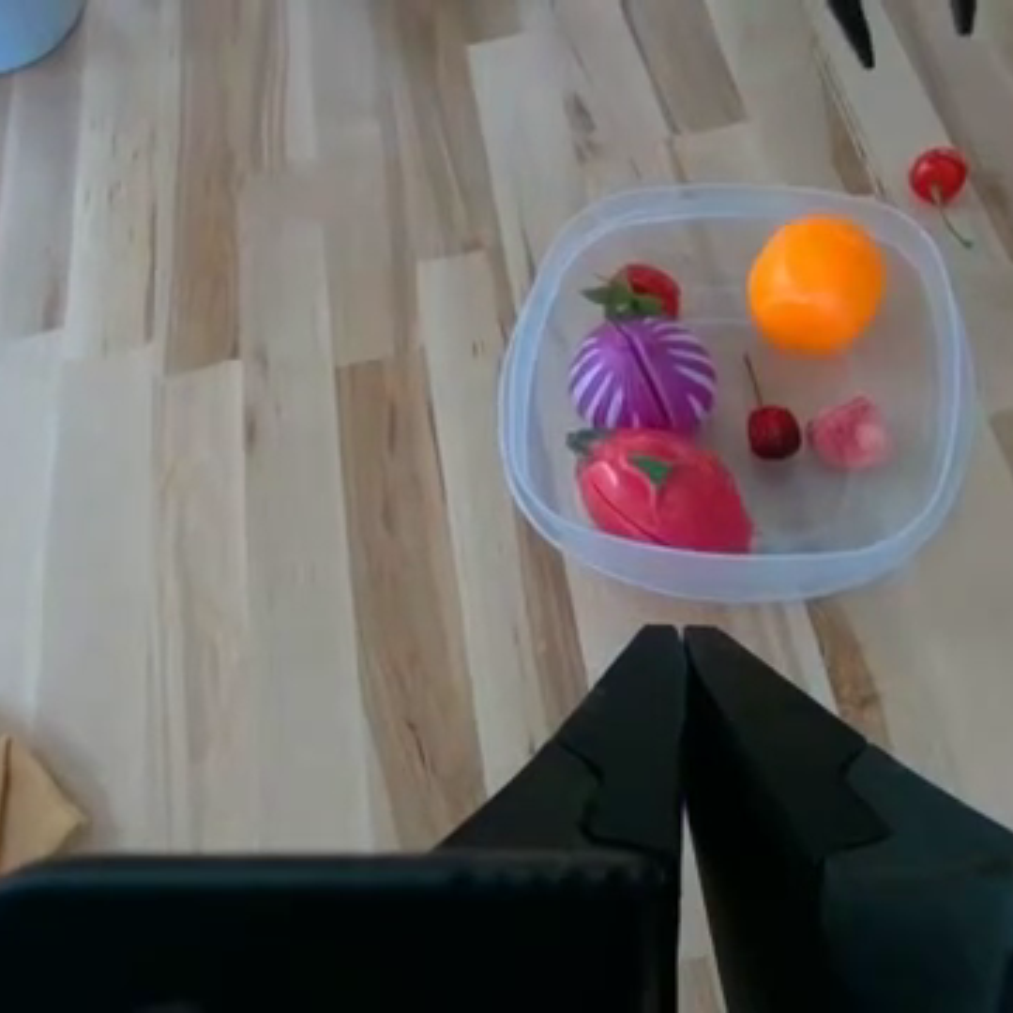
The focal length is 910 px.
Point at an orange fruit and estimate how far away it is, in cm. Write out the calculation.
Pixel: (820, 265)
Edge pixels: (749, 285), (884, 285)
Apparent size = 884 - 749 = 135 px
Physical size ~ 5.3 cm
Distance = focal length * physical size / apparent size = 910 * 5.3 / 135 = 35.7 cm
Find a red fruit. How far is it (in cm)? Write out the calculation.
Pixel: (657, 491)
Edge pixels: (579, 481), (739, 496)
Apparent size = sqrt((739 - 579)**2 + (496 - 481)**2) = 161 px
Physical size ~ 6.0 cm
Distance = focal length * physical size / apparent size = 910 * 6.0 / 161 = 33.9 cm
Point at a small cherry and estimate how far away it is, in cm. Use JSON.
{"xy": [778, 437], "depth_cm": 36.1}
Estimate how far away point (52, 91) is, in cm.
51.6
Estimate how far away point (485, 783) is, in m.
0.335
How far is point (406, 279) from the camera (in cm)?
43.2
